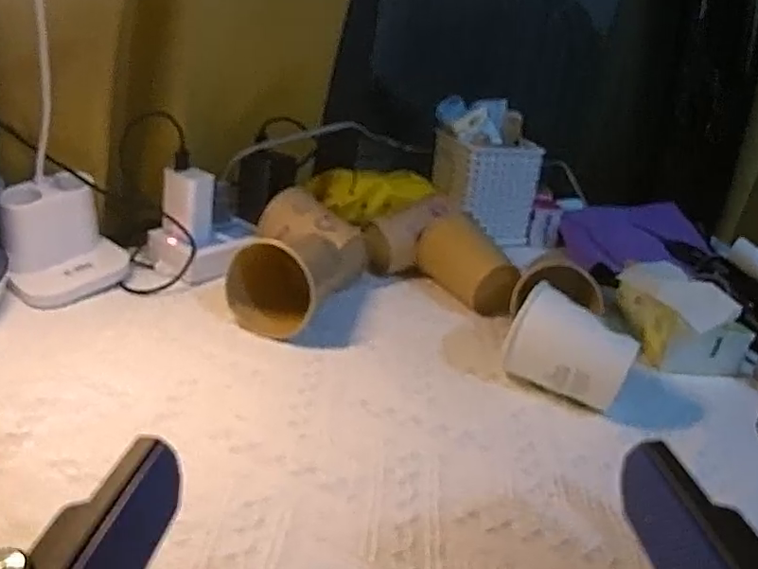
<question>Which way across the photo must the white paper cup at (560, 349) be dragged so that it reaches the desk lamp? Answer right or left. Answer in JSON.</question>
<answer>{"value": "left"}</answer>
<question>Seen from the camera, does the white paper cup have to move closer or farther to get over to the white basket at (492, 183)? Answer in JSON.</question>
<answer>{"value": "farther"}</answer>
<question>I need to know whether the white paper cup is narrow enough for fingers that open to 5 in. Is it? Answer in JSON.</question>
<answer>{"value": true}</answer>
<question>If the white basket at (492, 183) were picked up and set down at the desk lamp, which way would it have moved across the image: left or right? Answer in JSON.</question>
<answer>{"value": "left"}</answer>
<question>In the photo, compared with the white paper cup, is the desk lamp down or up? Answer in JSON.</question>
<answer>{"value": "up"}</answer>
